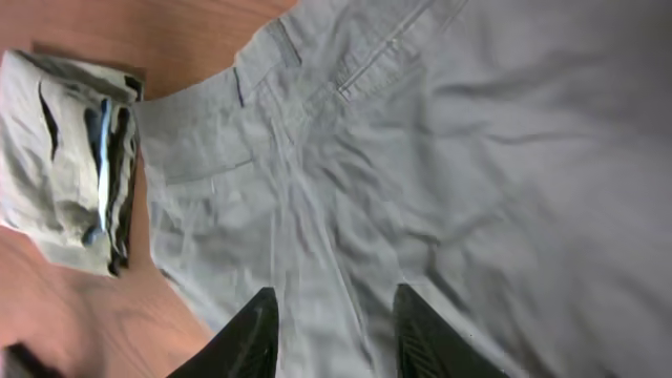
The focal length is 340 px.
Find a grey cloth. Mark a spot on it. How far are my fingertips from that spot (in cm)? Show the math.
Where the fingertips would meet: pixel (332, 312), depth ≈ 9.5 cm
Grey cloth: pixel (64, 203), depth ≈ 45.7 cm
Ahead = object depth − fingertip depth = 45.7 − 9.5 = 36.2 cm
Right of the fingertips ≈ -36.3 cm
Down from the fingertips ≈ -1.3 cm
Distance = √(ahead² + right² + down²) = √(36.2² + (-36.3)² + (-1.3)²) = 51.3 cm
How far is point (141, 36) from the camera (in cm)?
43.2
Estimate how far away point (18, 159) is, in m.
0.493
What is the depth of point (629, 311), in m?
0.233
